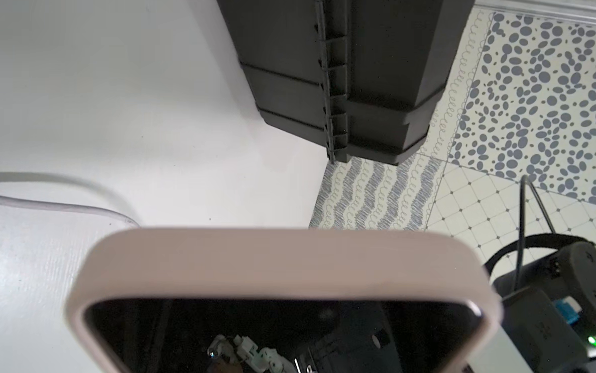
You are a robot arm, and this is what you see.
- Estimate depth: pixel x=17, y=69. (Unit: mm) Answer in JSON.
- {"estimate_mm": 143}
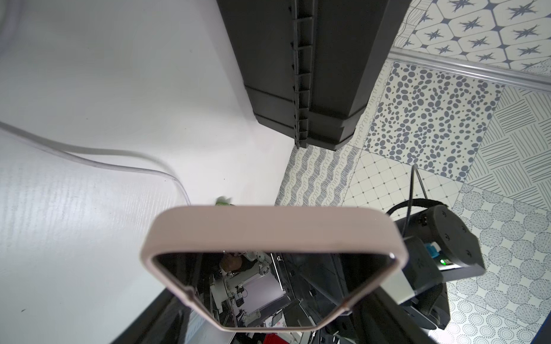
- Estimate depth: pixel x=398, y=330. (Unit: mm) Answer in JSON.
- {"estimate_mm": 62}
